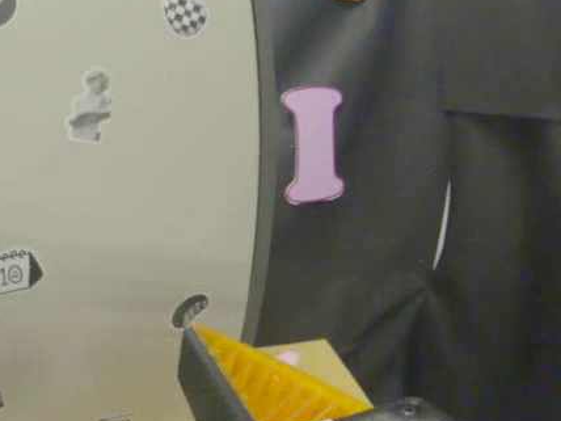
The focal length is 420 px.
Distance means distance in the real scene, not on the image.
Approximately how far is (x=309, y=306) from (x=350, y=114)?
0.568 m

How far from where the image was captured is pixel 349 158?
1.045 metres

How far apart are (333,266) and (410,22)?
0.744 metres

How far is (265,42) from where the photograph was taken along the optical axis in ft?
1.209

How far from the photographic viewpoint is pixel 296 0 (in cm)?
91.2

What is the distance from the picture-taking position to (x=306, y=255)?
3.598 ft

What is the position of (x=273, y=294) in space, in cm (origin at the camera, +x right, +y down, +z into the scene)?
(-0.6, 24.9, 111.4)

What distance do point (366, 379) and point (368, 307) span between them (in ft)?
1.061

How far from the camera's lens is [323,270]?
3.677ft

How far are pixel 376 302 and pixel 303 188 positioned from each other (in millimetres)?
458

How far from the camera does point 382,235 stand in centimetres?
112.6

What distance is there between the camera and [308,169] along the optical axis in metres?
1.029

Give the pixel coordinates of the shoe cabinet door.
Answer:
(59, 192)

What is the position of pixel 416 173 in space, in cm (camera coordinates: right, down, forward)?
(38.2, -9.5, 109.6)

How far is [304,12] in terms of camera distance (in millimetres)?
924
